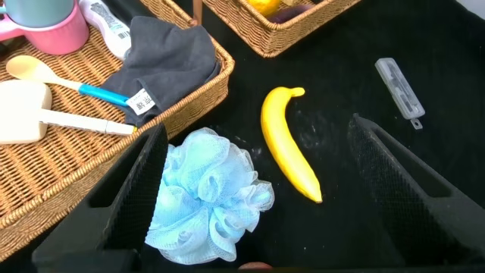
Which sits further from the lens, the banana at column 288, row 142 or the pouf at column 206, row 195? The banana
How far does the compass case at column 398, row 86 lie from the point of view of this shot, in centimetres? About 44.2 centimetres
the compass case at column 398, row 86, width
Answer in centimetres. About 4.0 centimetres
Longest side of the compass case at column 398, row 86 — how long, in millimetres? About 145 millimetres
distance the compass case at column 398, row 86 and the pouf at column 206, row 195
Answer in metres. About 0.415 metres
